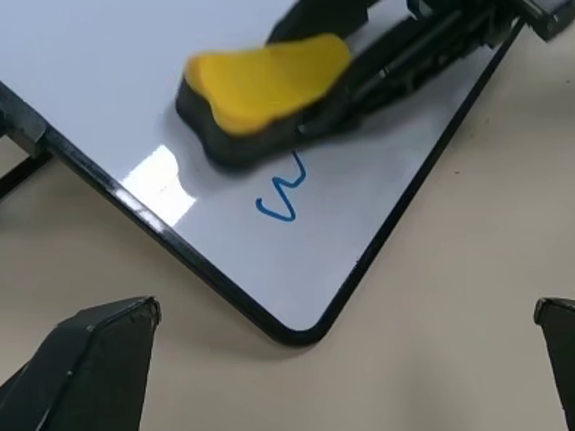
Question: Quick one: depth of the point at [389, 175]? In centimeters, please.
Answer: 22

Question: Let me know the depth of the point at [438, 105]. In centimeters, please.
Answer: 25

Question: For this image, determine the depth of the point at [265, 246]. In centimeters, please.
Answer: 18

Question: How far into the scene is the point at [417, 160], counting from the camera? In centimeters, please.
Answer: 23

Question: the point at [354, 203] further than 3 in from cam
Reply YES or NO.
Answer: YES

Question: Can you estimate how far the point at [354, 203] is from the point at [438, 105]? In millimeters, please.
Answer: 71

